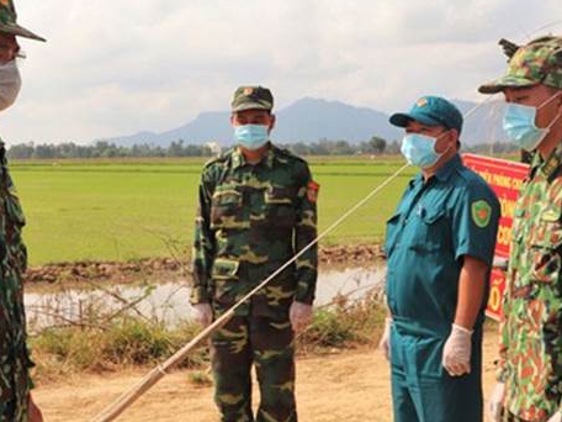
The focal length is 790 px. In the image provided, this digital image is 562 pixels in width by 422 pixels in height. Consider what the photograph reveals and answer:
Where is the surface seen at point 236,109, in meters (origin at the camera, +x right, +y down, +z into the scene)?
(-0.25, -0.57, 4.36)

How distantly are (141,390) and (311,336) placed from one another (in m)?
4.66

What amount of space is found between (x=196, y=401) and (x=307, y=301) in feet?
7.89

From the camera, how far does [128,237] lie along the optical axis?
19197mm

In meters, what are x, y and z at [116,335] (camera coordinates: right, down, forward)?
(-1.60, 1.20, 7.55)

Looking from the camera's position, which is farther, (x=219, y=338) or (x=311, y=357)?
(x=311, y=357)

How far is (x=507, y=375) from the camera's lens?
310 centimetres

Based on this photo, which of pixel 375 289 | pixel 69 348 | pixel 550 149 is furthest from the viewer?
pixel 375 289

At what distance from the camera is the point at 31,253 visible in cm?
1611

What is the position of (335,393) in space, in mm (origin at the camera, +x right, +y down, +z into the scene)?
(420, 1460, 6571)

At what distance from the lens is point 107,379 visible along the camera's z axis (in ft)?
22.9

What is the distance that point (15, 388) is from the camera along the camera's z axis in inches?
86.8

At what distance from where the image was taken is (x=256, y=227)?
4.34 meters

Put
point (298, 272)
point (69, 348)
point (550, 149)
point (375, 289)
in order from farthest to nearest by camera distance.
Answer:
point (375, 289)
point (69, 348)
point (298, 272)
point (550, 149)

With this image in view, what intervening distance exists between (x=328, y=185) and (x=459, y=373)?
30876 mm

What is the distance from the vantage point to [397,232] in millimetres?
3814

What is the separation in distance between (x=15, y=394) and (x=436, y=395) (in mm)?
1969

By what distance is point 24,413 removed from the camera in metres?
2.28

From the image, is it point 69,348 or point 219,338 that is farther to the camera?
point 69,348

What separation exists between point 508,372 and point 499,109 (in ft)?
3.63

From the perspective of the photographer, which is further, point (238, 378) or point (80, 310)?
point (80, 310)

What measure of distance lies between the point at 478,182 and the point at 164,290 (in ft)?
32.8

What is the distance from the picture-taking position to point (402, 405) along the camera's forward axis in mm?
3747
